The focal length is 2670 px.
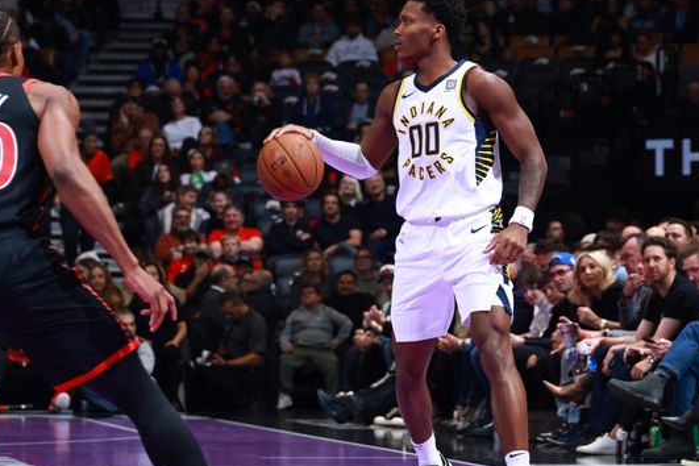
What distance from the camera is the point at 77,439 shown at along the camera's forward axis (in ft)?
57.3

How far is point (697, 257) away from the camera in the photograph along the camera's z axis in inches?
590

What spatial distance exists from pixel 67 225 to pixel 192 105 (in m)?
4.50

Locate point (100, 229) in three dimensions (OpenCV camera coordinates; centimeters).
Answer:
(-69, -1, 738)

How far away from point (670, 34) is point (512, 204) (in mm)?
5949

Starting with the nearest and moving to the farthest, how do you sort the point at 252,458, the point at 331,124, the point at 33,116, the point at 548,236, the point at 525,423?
1. the point at 33,116
2. the point at 525,423
3. the point at 252,458
4. the point at 548,236
5. the point at 331,124

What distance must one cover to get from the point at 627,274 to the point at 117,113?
559 inches

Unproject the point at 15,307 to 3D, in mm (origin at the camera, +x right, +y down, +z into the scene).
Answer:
(-936, 208, 7488)

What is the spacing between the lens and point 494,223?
990 centimetres

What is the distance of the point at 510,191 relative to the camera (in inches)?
1089

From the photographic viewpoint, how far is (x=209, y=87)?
105 ft

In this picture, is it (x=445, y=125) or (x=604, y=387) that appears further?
(x=604, y=387)

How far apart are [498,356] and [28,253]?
8.29 feet

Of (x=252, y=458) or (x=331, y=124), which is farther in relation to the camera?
(x=331, y=124)

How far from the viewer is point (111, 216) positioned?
24.5ft

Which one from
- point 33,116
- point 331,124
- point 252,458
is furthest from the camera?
point 331,124

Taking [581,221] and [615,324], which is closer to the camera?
[615,324]

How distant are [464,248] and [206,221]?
54.1 ft

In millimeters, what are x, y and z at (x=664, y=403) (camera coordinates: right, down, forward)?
(1760, 954, 14901)

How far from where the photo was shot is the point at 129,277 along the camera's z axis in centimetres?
739

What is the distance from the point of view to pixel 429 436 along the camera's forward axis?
1029 centimetres

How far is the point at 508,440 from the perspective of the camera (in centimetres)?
959

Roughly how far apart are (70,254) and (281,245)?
2.68 metres
